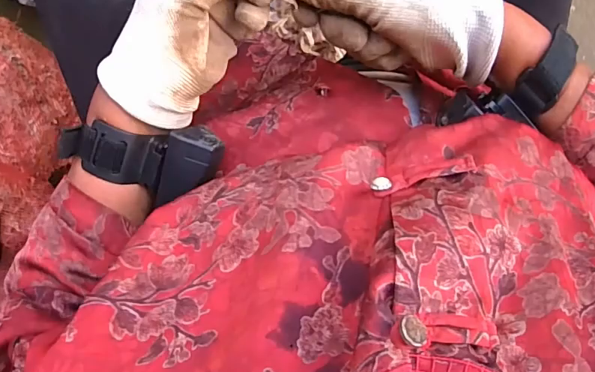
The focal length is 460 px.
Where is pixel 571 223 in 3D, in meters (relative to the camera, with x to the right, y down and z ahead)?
(0.140, 0.024, 0.206)

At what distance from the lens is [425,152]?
233 millimetres

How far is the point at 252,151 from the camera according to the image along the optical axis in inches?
12.77

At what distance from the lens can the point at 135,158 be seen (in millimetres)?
286

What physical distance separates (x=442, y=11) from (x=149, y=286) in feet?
0.71

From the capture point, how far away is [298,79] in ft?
1.14

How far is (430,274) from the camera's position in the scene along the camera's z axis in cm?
17.2

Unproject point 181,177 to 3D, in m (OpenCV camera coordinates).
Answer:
(-0.075, -0.005, 0.294)

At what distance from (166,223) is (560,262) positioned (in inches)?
7.96

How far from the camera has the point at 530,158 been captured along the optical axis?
0.23m

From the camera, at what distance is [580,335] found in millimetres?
160

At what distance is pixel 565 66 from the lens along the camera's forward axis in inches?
9.37

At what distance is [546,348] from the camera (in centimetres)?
15.4

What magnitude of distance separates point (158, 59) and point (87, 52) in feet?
0.38

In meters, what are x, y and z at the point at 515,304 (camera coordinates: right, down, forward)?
(0.091, 0.052, 0.173)
